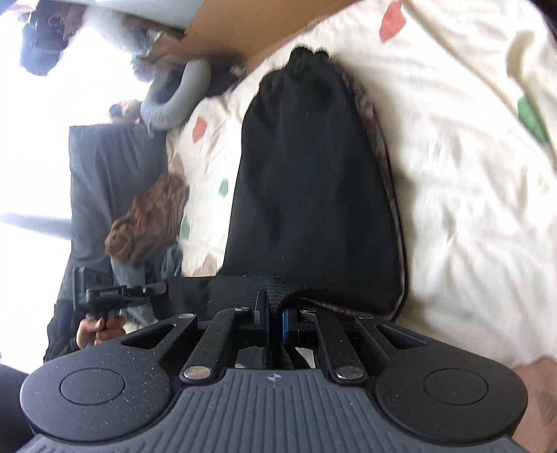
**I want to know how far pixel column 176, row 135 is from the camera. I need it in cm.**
76.9 cm

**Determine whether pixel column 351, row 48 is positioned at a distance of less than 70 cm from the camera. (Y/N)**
Y

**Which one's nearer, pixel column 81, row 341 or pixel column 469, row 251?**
pixel column 469, row 251

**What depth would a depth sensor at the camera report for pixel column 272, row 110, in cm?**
35.3 cm

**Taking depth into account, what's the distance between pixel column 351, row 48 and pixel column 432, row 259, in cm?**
30.3 cm

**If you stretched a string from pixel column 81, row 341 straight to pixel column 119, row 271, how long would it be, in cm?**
36.2 cm

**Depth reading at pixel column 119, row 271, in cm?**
65.4 cm

